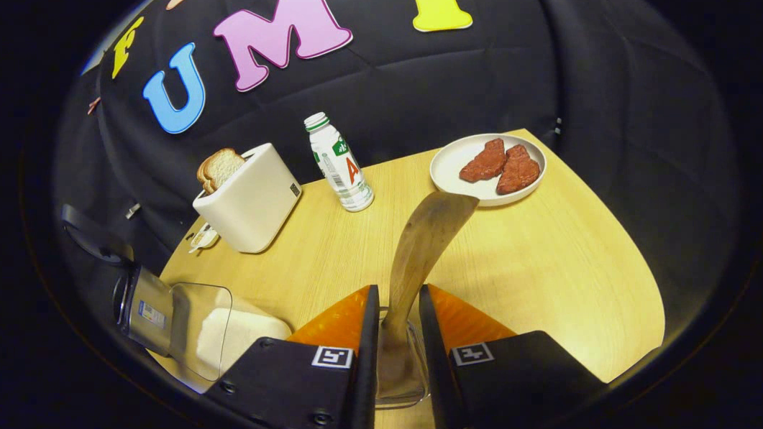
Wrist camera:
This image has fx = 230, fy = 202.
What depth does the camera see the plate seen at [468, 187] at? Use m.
Roughly 0.350 metres
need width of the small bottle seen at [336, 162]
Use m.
Roughly 0.058 metres
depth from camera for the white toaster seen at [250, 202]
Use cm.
Roughly 37.4 centimetres
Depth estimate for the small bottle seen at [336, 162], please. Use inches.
Roughly 14.0 inches
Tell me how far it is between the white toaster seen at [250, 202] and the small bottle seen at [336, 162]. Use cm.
Roughly 19.7 centimetres
